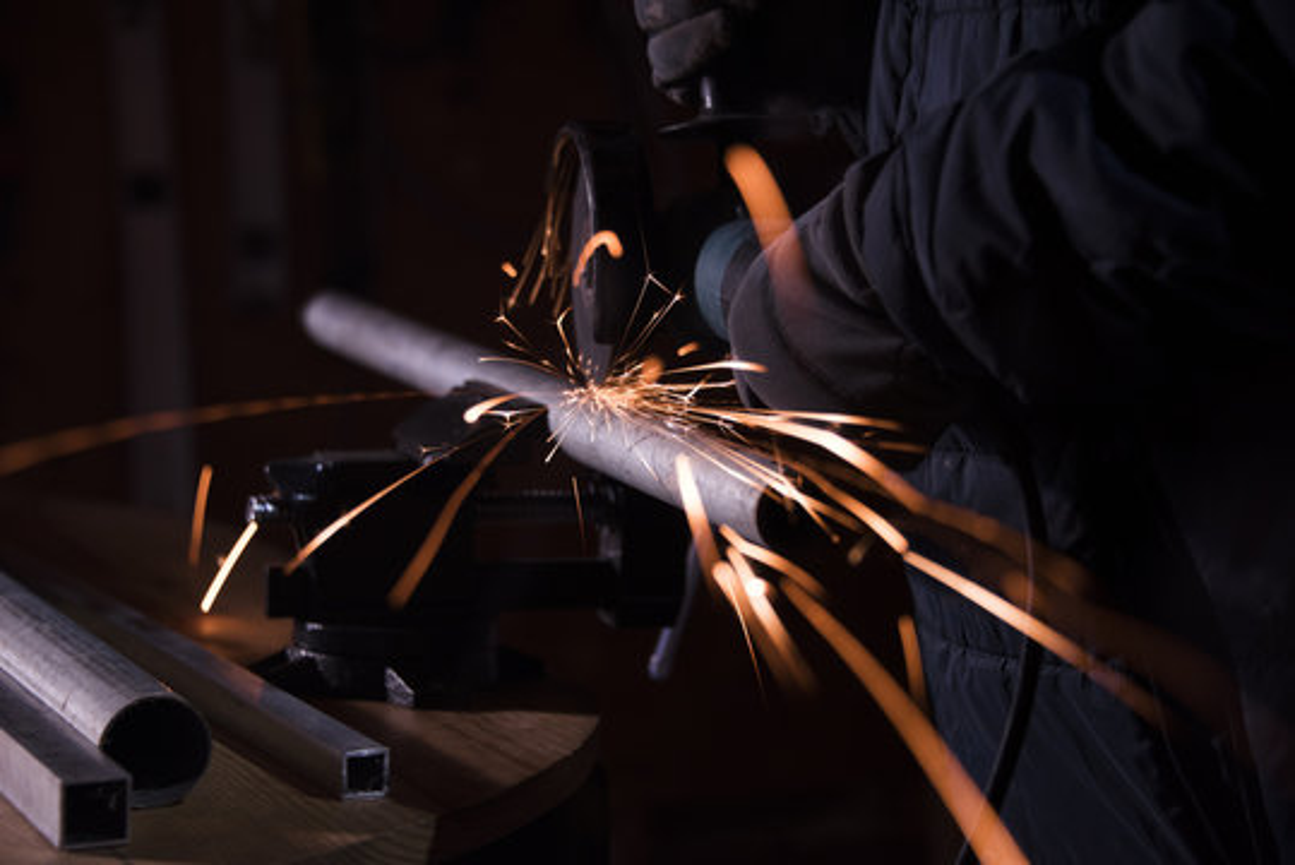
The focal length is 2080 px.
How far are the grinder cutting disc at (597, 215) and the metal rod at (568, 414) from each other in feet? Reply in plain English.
It's about 0.5ft.
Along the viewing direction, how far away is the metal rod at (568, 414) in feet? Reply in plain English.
It's 5.3ft away.
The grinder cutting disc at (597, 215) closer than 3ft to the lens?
Nope.
